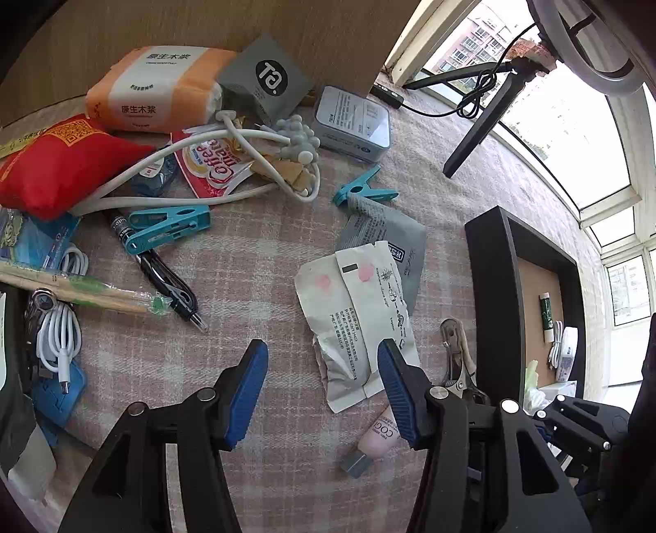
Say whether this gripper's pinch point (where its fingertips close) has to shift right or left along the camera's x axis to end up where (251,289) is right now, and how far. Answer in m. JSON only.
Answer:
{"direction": "left", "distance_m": 0.040}

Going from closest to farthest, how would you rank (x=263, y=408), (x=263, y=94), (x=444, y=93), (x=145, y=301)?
1. (x=145, y=301)
2. (x=263, y=408)
3. (x=263, y=94)
4. (x=444, y=93)

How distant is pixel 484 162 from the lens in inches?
11.09

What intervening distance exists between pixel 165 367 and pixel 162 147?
0.476ft

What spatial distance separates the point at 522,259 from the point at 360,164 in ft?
0.792

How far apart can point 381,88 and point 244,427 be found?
316 mm

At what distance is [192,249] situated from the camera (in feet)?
0.425

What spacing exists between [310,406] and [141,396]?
0.097m

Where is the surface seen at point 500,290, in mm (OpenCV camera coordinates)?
(144, 11, 170)

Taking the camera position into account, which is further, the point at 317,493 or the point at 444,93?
the point at 444,93

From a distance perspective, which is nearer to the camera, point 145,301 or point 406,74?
point 145,301

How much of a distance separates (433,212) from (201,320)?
0.196 m

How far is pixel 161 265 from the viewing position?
0.114 m

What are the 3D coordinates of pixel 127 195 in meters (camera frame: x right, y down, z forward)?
(-0.121, -0.050, 0.115)

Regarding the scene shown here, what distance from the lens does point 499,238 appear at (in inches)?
6.86

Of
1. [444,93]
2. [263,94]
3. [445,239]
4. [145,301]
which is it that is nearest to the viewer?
[145,301]

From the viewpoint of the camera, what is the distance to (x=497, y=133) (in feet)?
1.073

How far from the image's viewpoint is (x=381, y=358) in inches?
4.14

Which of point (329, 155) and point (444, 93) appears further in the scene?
point (444, 93)

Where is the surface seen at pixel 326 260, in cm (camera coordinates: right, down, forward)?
(0.1, -0.8, 13.5)

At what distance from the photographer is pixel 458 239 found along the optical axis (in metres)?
0.207

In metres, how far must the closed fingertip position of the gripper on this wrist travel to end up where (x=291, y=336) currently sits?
0.019

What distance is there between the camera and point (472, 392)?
152 mm

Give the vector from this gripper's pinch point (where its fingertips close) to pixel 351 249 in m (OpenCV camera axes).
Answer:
(0.015, -0.049, 0.008)

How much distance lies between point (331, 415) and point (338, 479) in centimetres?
4.8

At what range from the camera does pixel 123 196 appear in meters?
0.108

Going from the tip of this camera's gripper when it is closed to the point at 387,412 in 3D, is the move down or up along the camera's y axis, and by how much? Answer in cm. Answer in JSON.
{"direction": "down", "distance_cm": 4.9}
